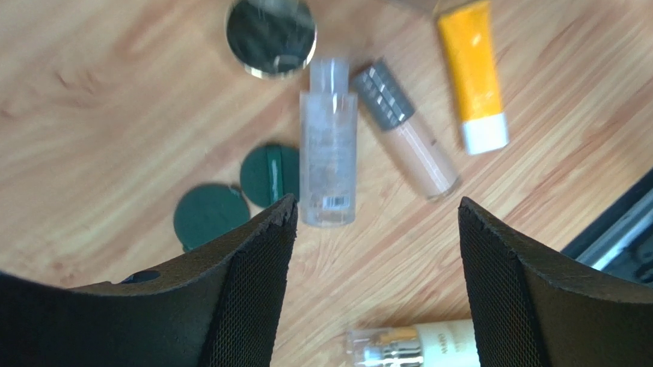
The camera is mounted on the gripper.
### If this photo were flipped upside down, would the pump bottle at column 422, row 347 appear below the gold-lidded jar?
no

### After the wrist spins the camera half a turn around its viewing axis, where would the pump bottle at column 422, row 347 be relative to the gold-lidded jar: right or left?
left

